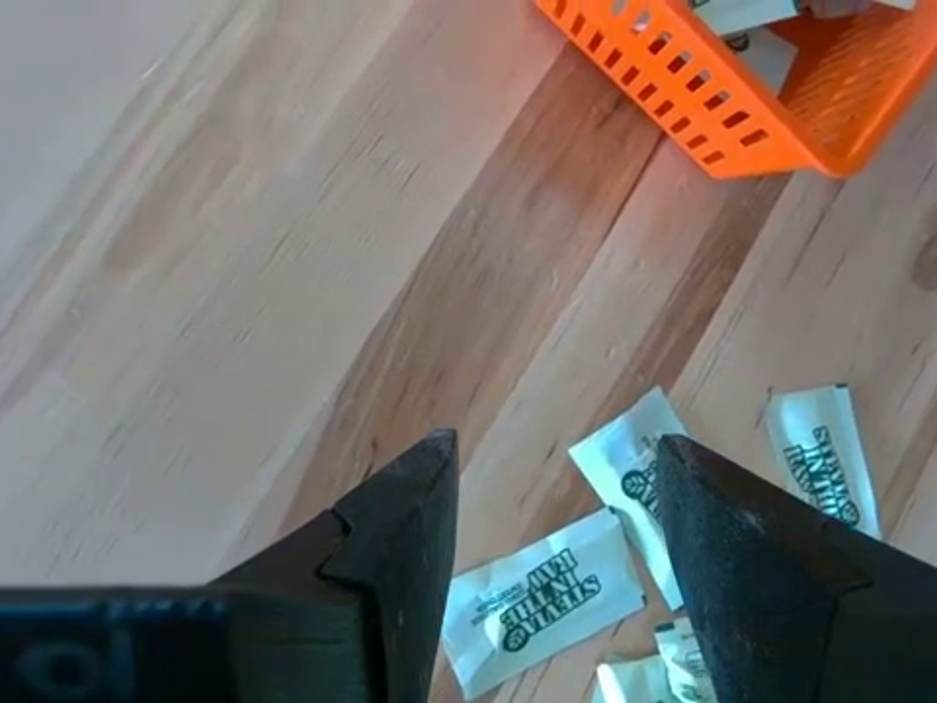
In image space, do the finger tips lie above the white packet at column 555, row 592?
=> yes
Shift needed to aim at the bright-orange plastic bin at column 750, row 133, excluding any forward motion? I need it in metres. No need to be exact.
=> right: 0.05; up: 0.05
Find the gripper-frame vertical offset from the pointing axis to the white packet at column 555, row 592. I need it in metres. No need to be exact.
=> down: 0.08
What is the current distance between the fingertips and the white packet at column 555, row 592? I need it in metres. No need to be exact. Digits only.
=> 0.10
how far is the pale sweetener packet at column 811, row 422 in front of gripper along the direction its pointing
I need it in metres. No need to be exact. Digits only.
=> 0.10
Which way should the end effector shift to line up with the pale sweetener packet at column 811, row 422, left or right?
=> right
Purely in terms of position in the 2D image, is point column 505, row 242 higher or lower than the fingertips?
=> higher
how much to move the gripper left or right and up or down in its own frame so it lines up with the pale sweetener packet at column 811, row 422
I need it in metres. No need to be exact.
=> right: 0.09; down: 0.04
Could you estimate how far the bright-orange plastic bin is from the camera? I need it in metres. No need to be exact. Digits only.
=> 0.17
